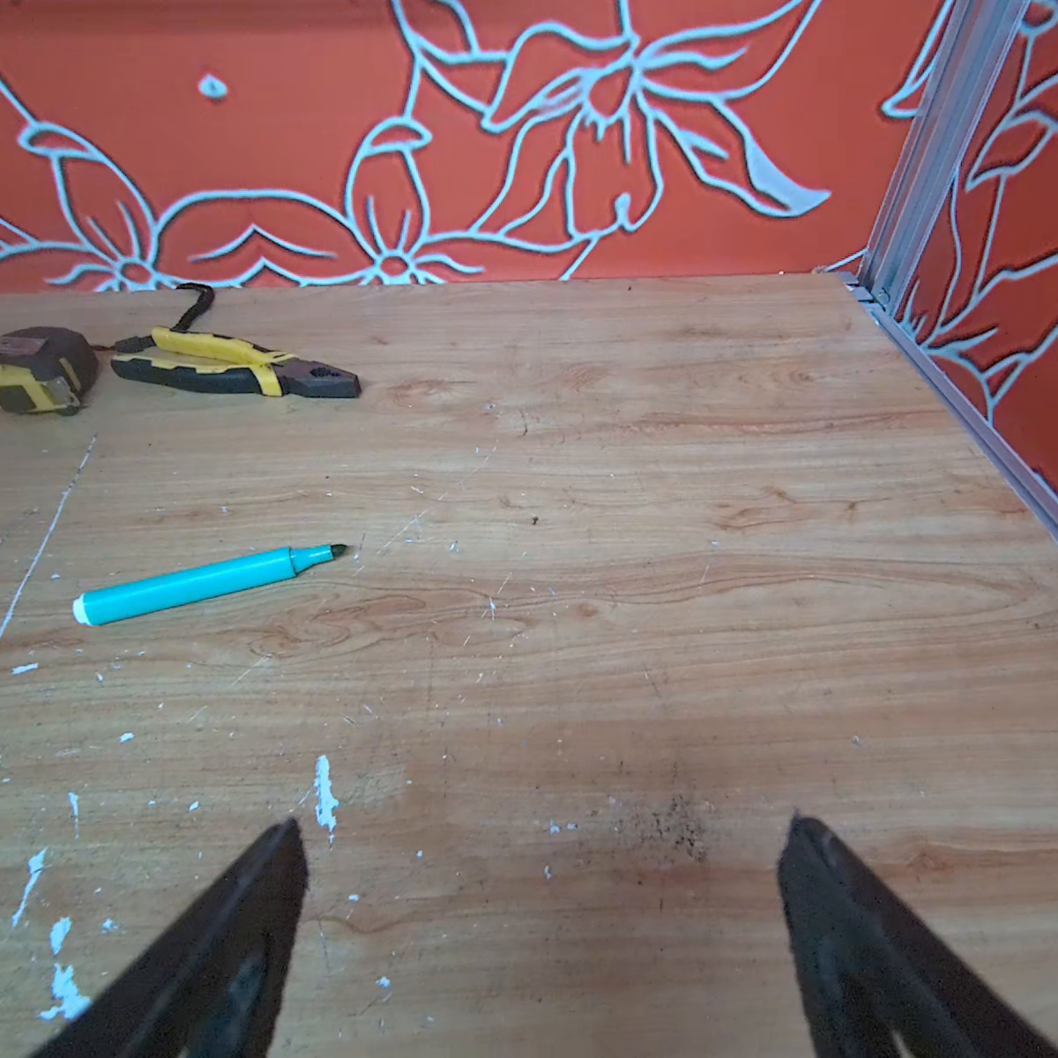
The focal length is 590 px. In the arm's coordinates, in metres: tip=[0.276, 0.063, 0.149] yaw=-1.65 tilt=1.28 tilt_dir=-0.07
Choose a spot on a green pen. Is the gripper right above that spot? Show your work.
Green pen: at (255, 570)
Spot straight below the gripper: (554, 1012)
Offset right in the image ≈ -0.146 m
Offset up in the image ≈ 0.163 m
Image right, in the arm's axes = (cos(yaw), sin(yaw)) = (cos(-1.65), sin(-1.65)) = (-0.079, -0.997)
Image up, in the arm's axes = (-sin(yaw), cos(yaw)) = (0.997, -0.079)
Move = offset right * image right + offset up * image up = -0.146 * (-0.079, -0.997) + 0.163 * (0.997, -0.079) = (0.174, 0.133) m
Target = tip + move = (0.276, 0.063) + (0.174, 0.133) = (0.450, 0.196) m
Length of the move = sqrt(0.174^2 + 0.133^2) = 0.219 m
Lined up (within 0.02 m)? 0.219 >= 0.02, so no
